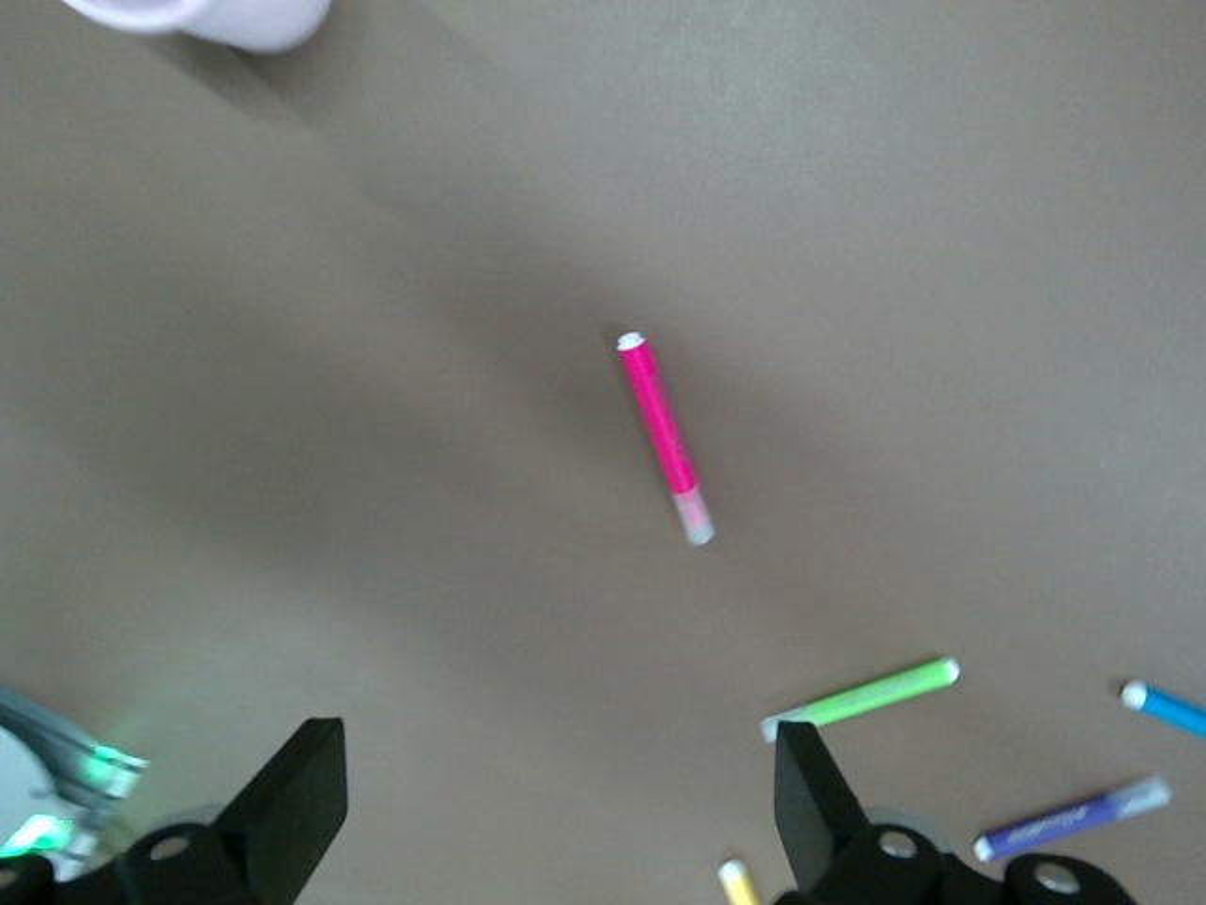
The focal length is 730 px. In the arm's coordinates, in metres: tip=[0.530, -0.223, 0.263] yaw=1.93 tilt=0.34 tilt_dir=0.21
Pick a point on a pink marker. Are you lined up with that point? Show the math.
Pink marker: pixel (634, 349)
Spot straight below the gripper: (613, 371)
Gap right in the picture: about 0.011 m
Gap up in the picture: about 0.015 m
Picture right, in the arm's axes = (cos(yaw), sin(yaw)) = (cos(1.93), sin(1.93)) = (-0.352, 0.936)
Picture up, in the arm's axes = (-sin(yaw), cos(yaw)) = (-0.936, -0.352)
Move = gap right * picture right + gap up * picture up = 0.011 * (-0.352, 0.936) + 0.015 * (-0.936, -0.352) = (-0.018, 0.005) m
Goal = tip + move = (0.530, -0.223) + (-0.018, 0.005) = (0.512, -0.218) m
Length of the move = sqrt((-0.018)^2 + 0.005^2) = 0.019 m
Lined up (within 0.02 m)? 0.019 < 0.02, so yes
